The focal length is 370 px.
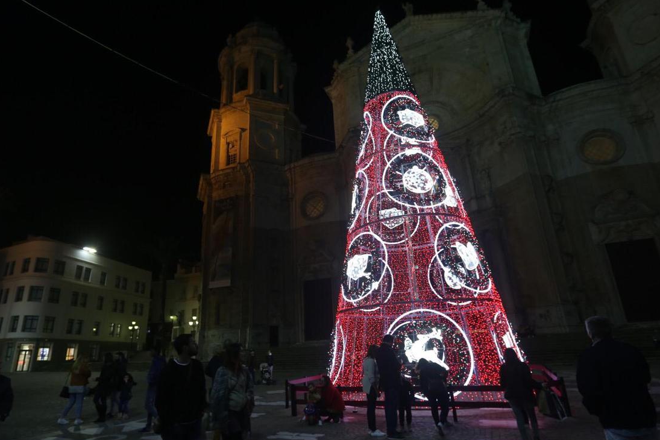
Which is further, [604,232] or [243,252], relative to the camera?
[243,252]

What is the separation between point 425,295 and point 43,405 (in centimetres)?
1236

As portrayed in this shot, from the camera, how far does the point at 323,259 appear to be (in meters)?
29.2

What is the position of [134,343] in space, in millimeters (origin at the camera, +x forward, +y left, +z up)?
(42769, 23616, -14892)

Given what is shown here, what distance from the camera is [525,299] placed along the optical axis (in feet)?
72.1

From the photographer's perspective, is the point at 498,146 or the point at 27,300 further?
the point at 27,300

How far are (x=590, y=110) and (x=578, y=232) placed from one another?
807 centimetres

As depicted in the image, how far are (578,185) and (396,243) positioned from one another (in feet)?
64.2

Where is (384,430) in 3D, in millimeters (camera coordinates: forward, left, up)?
(6990, -1023, -4021)

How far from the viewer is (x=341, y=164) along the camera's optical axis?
30.6 meters

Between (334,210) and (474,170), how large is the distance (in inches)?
424

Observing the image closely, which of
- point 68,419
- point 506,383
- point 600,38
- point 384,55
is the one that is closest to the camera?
point 506,383

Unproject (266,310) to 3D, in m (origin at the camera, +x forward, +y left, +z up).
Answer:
(27.94, 4.91, -6.94)

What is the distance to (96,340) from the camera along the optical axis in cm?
3743

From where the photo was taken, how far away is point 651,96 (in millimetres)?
23266

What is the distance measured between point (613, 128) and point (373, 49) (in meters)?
20.1

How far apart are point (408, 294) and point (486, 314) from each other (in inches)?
69.2

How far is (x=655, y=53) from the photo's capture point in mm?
23674

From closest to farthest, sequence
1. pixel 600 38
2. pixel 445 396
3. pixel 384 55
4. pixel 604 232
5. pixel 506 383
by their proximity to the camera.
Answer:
pixel 506 383 < pixel 445 396 < pixel 384 55 < pixel 604 232 < pixel 600 38

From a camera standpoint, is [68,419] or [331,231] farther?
[331,231]

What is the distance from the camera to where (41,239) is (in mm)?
35676

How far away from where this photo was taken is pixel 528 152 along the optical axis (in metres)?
24.1

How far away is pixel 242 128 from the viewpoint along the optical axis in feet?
111
